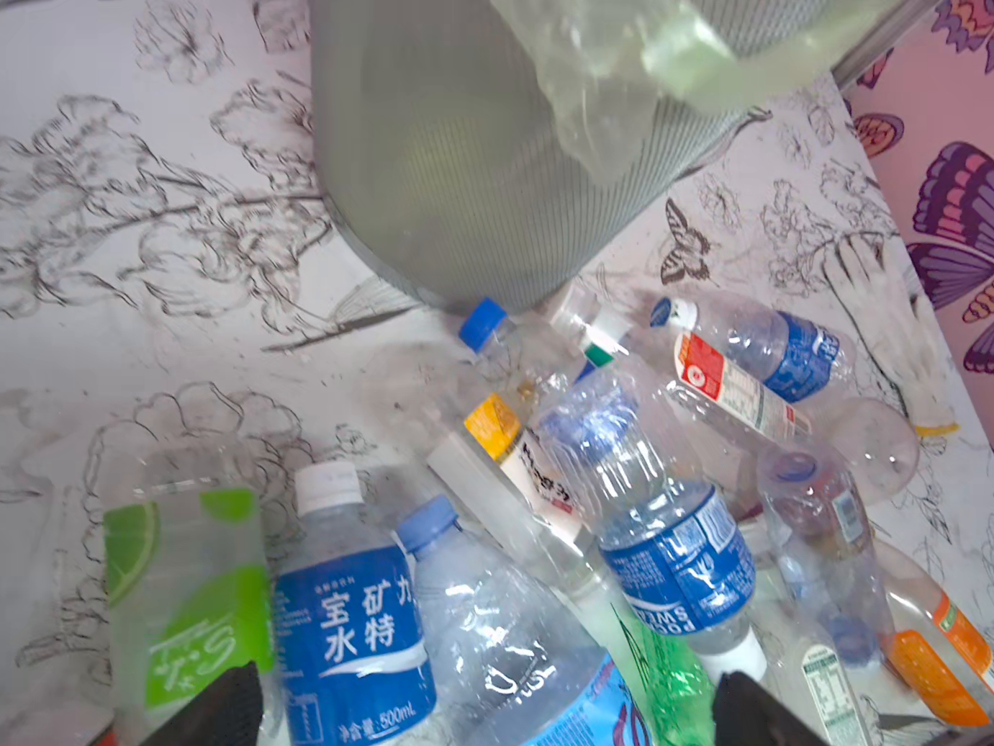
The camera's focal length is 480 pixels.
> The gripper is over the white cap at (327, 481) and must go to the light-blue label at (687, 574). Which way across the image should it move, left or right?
right
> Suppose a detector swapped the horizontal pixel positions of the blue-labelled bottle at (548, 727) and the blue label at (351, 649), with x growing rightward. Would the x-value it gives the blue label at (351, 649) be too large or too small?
too large
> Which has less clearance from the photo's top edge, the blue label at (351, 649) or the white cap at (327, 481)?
the white cap
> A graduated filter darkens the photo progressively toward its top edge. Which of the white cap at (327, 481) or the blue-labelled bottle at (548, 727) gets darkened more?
the white cap
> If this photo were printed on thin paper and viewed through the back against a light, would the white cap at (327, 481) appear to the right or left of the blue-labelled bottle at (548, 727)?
right
